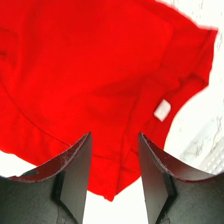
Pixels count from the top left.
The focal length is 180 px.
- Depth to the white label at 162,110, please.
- 27.2 cm
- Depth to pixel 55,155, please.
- 24.2 cm
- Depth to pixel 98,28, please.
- 22.8 cm
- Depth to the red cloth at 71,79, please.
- 23.0 cm
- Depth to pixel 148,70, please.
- 25.2 cm
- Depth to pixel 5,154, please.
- 23.5 cm
